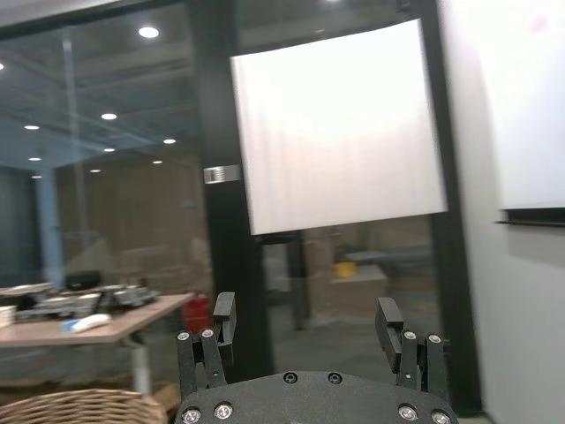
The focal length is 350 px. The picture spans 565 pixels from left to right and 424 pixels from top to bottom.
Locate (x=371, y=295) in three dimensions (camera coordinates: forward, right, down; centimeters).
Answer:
(176.3, 45.0, 41.3)

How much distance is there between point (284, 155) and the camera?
1853 millimetres

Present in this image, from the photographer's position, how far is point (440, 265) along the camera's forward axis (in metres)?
1.67

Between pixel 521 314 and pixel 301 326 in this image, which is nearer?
pixel 521 314

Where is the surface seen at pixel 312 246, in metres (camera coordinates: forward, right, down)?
(1.849, 0.161, 0.169)

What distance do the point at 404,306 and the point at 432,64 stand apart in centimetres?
116.8

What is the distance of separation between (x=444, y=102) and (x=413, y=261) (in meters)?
0.76

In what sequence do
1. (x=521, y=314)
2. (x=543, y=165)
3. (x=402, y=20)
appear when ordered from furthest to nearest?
(x=402, y=20), (x=521, y=314), (x=543, y=165)

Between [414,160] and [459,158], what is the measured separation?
19.7cm

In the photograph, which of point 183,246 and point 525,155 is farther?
point 183,246

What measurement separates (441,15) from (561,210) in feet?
3.60

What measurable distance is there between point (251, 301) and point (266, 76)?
1.20m

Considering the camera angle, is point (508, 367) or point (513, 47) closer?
point (513, 47)

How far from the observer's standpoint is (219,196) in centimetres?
184.5

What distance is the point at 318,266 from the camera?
1.84 metres

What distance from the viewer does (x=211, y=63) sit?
1.85 meters

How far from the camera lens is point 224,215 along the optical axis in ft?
6.04

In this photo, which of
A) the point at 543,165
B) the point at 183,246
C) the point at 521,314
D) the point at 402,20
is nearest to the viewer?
the point at 543,165

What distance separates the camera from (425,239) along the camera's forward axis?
1675 mm

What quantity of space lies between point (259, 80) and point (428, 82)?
858 mm

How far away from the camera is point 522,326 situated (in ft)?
4.23

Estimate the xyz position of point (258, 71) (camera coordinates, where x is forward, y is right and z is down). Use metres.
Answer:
(1.879, -0.131, -0.768)

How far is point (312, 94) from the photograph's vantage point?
1.79 m
